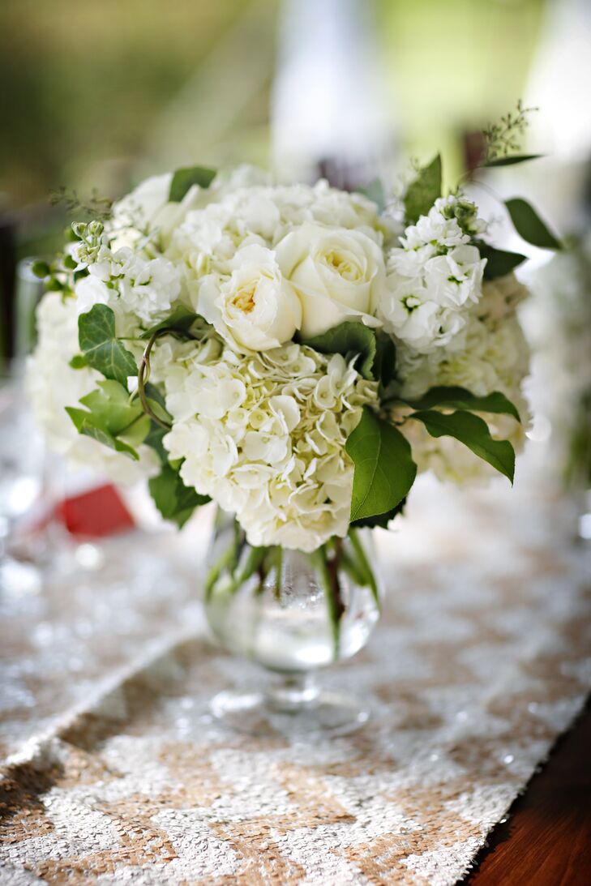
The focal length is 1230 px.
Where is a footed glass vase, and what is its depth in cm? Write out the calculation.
Pixel: (289, 627)
Edge pixels: (286, 550), (295, 735)
Size in pixels = √((295 − 286)² + (735 − 550)²) = 185 px
True size ≈ 11.1 cm
Depth = focal length × true size / size in pixels = 1230 × 11.1 / 185 = 73.8 cm
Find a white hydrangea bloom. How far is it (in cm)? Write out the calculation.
Pixel: (267, 437)
Edge pixels: (173, 344), (347, 529)
Size in pixels = √((347 − 173)² + (529 − 344)²) = 254 px
True size ≈ 13.0 cm
Depth = focal length × true size / size in pixels = 1230 × 13.0 / 254 = 63.0 cm
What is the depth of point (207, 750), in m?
0.720
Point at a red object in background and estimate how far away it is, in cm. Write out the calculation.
Pixel: (95, 513)
Edge pixels: (55, 513), (130, 513)
Size in pixels = 130 − 55 = 75 px
True size ≈ 6.5 cm
Depth = focal length × true size / size in pixels = 1230 × 6.5 / 75 = 106.6 cm
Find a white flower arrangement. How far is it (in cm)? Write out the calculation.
Pixel: (284, 348)
Edge pixels: (39, 348), (524, 348)
Size in pixels = 524 − 39 = 485 px
True size ≈ 25.2 cm
Depth = focal length × true size / size in pixels = 1230 × 25.2 / 485 = 63.9 cm
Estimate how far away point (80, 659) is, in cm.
82.0
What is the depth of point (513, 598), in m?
0.936
